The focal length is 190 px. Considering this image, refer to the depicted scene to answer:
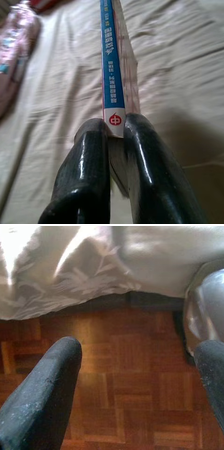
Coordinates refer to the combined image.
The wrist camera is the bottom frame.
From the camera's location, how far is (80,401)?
0.705 m

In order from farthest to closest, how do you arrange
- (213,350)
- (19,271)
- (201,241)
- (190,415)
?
(190,415) > (19,271) > (201,241) > (213,350)

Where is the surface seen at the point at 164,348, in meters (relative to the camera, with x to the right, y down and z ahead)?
(0.170, 0.034, 0.602)

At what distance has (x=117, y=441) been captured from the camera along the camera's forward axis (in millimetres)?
683

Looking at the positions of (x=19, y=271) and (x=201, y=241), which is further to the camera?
(x=19, y=271)

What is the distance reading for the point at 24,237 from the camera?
197 millimetres

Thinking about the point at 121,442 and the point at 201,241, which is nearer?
the point at 201,241

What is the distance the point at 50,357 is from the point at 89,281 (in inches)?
6.79

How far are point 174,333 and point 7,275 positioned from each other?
0.485m

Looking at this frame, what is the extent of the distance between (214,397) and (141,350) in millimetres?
545

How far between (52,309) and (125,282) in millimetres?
164

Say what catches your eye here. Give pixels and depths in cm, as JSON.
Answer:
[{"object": "wooden parquet floor", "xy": [123, 380], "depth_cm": 65.1}]

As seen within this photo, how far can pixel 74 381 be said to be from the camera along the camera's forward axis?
9.1 cm

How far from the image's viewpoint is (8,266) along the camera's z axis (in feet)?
0.716

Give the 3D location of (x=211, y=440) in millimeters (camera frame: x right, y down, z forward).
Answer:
(324, 338, 599)

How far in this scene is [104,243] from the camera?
18.0cm

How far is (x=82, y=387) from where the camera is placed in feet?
2.286

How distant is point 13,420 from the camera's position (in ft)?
0.180
